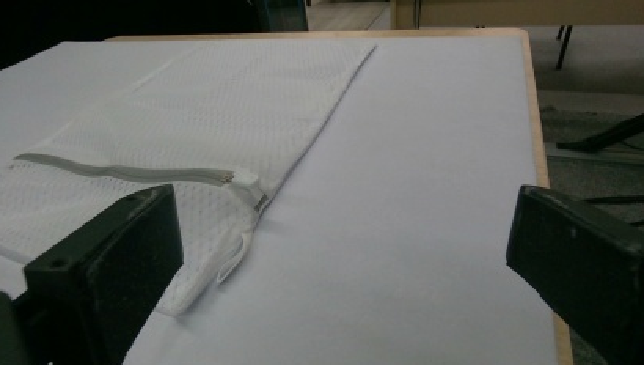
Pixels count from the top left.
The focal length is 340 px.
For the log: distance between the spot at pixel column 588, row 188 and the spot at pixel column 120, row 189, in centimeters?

125.3 cm

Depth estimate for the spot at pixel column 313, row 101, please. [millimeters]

343 mm

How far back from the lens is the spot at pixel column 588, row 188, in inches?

41.1 in

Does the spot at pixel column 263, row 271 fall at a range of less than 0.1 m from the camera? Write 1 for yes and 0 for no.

0

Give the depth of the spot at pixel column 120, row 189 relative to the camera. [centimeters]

28.1 cm

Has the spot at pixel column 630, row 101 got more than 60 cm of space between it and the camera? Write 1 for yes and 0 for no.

1

